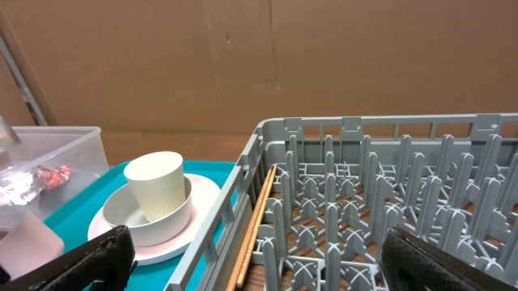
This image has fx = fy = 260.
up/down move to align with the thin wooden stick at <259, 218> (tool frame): down by 6.3 inches
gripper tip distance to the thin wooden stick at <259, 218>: 10.1 inches
